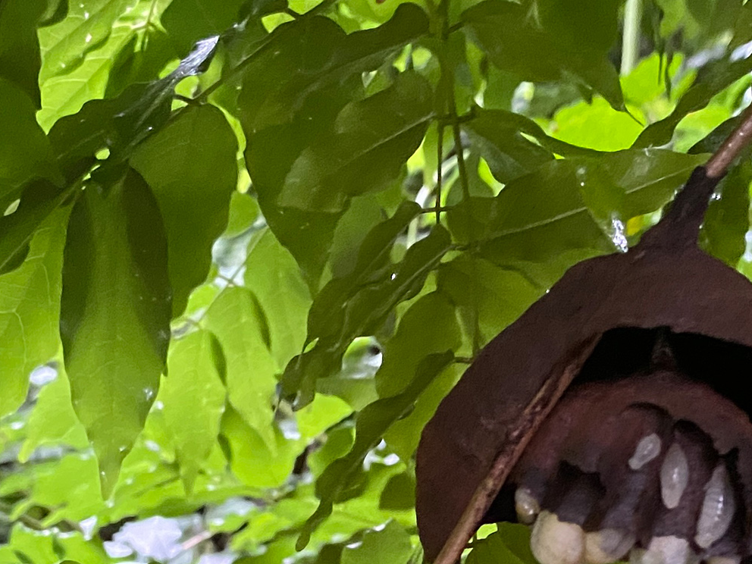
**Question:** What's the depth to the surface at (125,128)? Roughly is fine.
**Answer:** Approx. 0.34 m

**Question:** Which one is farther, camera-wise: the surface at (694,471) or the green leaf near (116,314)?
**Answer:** The green leaf near (116,314)

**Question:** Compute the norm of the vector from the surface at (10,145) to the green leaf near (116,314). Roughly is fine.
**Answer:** Approx. 0.04 m

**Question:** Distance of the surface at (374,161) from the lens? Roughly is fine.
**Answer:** Approx. 0.34 m

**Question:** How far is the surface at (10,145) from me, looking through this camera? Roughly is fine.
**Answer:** Approx. 0.32 m

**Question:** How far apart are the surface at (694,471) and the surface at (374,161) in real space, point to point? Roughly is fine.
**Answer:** Approx. 0.12 m

